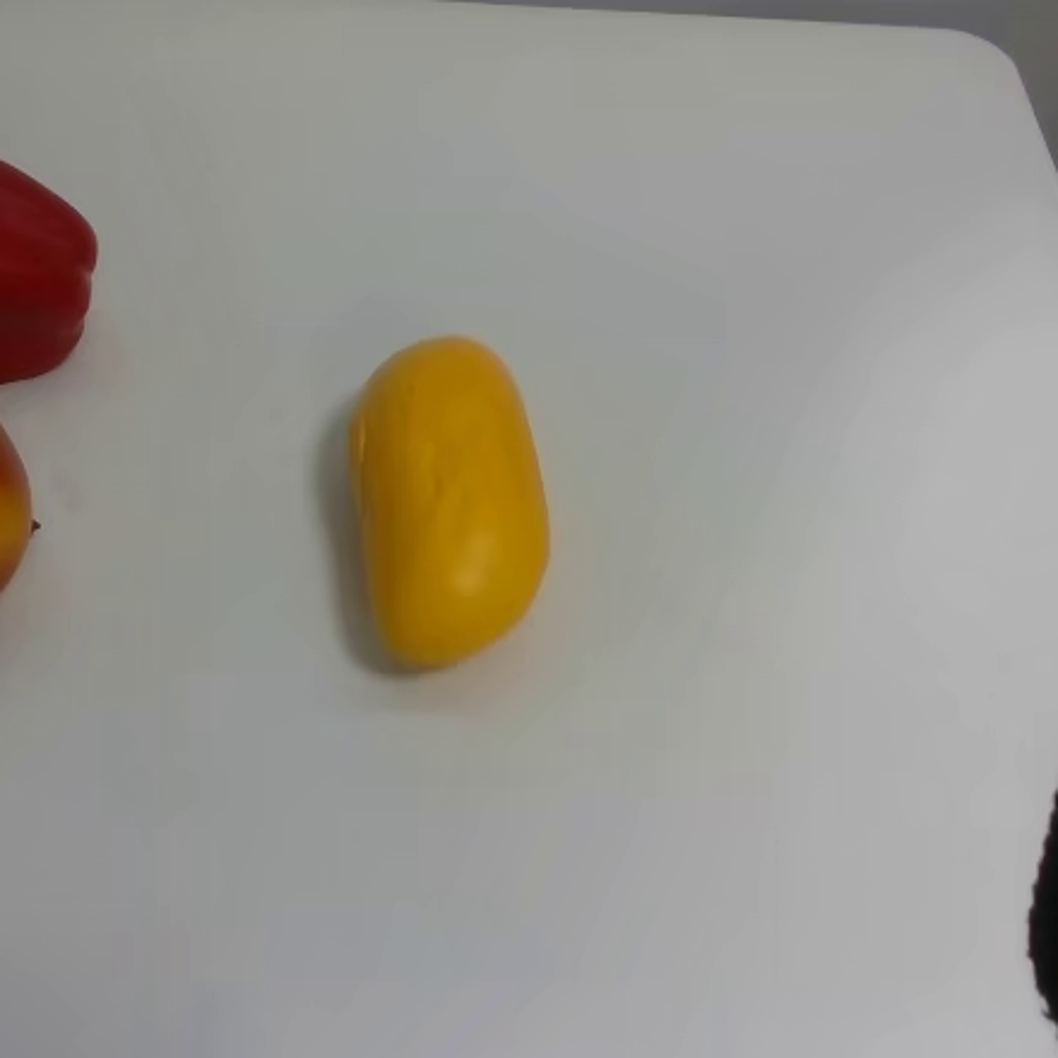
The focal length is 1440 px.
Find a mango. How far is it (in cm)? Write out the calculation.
Position in the image: (448, 498)
Endpoints: (357, 513), (543, 489)
Size in the image = sqrt((543 - 357)^2 + (513 - 489)^2) = 188 px
Actual size ≈ 5.8 cm
Distance = focal length * actual size / size in the image = 1440 * 5.8 / 188 = 44.4 cm
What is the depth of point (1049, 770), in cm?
43.5
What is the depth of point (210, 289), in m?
0.55
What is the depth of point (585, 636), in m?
0.46
